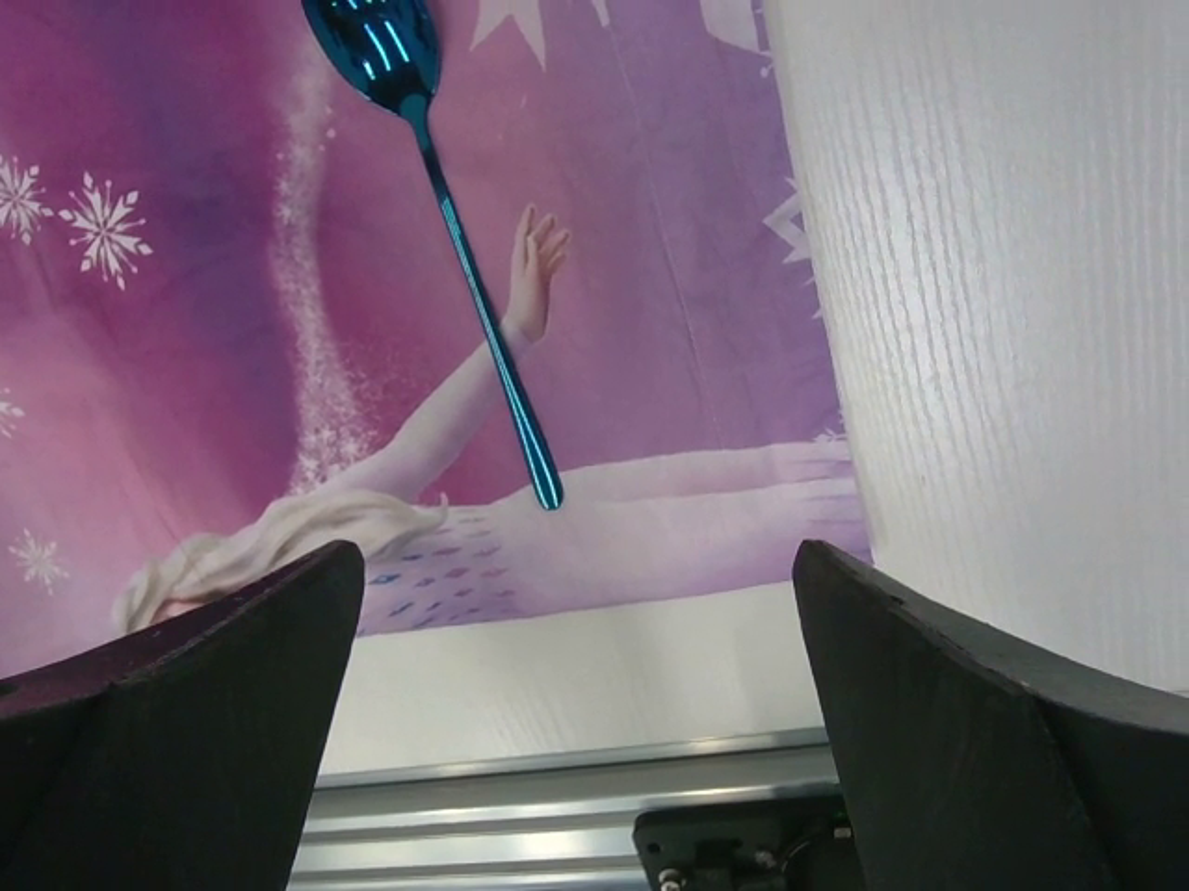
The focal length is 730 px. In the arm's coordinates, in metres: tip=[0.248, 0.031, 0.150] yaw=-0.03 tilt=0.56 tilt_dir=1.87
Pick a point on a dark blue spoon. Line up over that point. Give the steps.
Dark blue spoon: pixel (381, 45)
Spot straight below the gripper: (650, 386)
Gap right in the image: about -0.086 m
Gap up in the image: about 0.112 m
Image right, in the arm's axes = (cos(yaw), sin(yaw)) = (cos(-0.03), sin(-0.03)) = (1.000, -0.030)
Image up, in the arm's axes = (-sin(yaw), cos(yaw)) = (0.030, 1.000)
Move = gap right * image right + gap up * image up = -0.086 * (1.000, -0.030) + 0.112 * (0.030, 1.000) = (-0.083, 0.115) m
New position = tip + move = (0.248, 0.031) + (-0.083, 0.115) = (0.165, 0.146) m
Length of the move = sqrt((-0.083)^2 + 0.115^2) = 0.142 m
Already lined up (within 0.02 m)? 0.142 >= 0.02, so no
